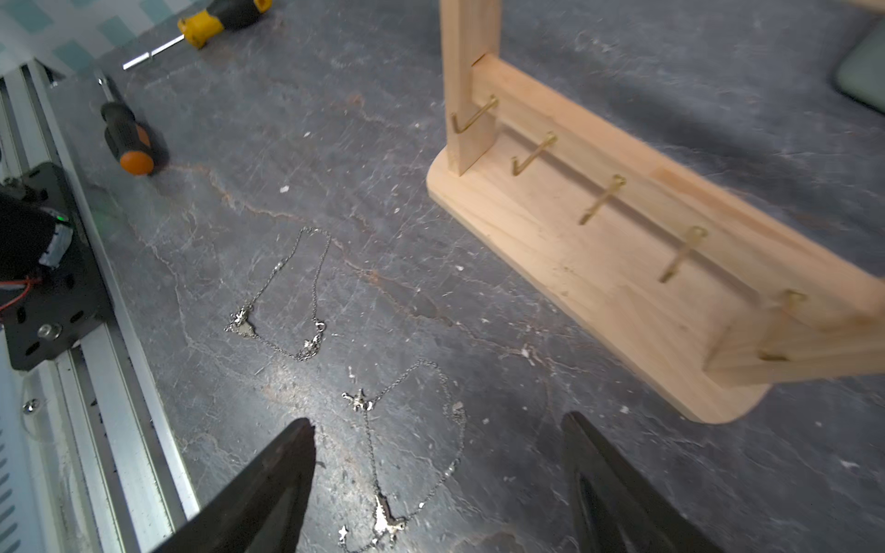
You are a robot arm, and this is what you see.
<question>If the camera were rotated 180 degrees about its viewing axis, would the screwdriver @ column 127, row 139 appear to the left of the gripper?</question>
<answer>No</answer>
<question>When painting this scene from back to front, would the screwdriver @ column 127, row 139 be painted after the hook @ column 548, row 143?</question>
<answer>No</answer>
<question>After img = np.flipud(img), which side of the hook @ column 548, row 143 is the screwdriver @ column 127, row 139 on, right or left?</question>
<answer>Left</answer>
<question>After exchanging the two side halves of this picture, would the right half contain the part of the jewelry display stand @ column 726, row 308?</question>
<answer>No</answer>
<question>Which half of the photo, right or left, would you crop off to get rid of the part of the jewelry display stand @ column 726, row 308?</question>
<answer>Right</answer>
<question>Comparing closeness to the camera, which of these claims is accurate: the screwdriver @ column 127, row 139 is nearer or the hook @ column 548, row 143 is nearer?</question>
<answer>The hook is nearer</answer>
